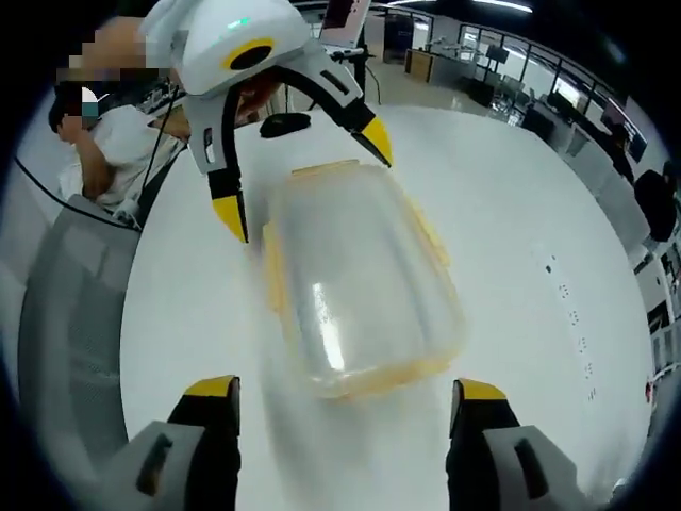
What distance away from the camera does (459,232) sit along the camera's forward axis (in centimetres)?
23.7

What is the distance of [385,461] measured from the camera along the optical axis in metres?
0.13

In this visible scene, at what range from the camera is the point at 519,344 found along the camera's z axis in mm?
171

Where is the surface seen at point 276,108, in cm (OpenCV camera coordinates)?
(-55.2, -138.5, 143.2)

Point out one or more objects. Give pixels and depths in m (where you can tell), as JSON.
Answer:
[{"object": "computer mouse", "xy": [285, 125], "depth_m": 0.348}, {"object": "chair", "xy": [75, 309]}]

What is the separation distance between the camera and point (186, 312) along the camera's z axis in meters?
0.20

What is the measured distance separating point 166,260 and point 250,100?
22.2 cm

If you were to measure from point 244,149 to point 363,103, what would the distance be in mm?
305

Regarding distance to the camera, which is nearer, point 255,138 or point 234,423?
point 234,423

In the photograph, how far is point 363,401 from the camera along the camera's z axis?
6.28 inches

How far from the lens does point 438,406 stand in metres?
0.15

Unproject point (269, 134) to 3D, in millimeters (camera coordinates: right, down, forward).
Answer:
(-138, -265, 351)

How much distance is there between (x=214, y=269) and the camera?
0.22 m

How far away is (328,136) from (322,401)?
15.47 inches

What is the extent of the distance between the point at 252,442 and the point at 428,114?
66.3 cm

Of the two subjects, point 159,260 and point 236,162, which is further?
point 159,260

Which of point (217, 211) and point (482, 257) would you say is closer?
point (217, 211)

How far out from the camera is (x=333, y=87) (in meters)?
0.12
